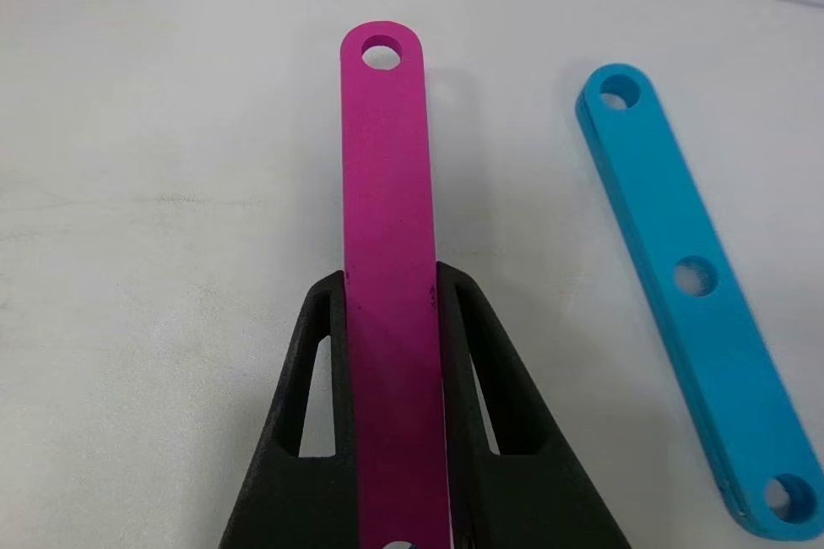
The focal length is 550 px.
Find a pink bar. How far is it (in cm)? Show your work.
Location: (389, 220)
Edges: (343, 291), (435, 286)
Span in the image = sqrt((435 - 343)^2 + (291 - 286)^2) = 92 px
Real span: about 2.0 cm
Depth = focal length * real span / span in the image = 550 * 2.0 / 92 = 12.0 cm
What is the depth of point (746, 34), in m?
0.15
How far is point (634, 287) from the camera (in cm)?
13.4
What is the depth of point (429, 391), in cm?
11.7
